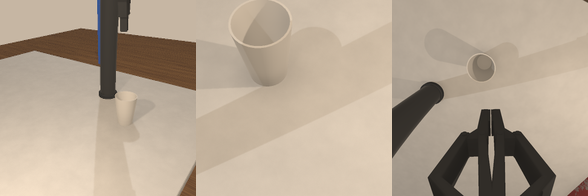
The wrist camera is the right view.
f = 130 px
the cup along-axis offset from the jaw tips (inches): 13.8
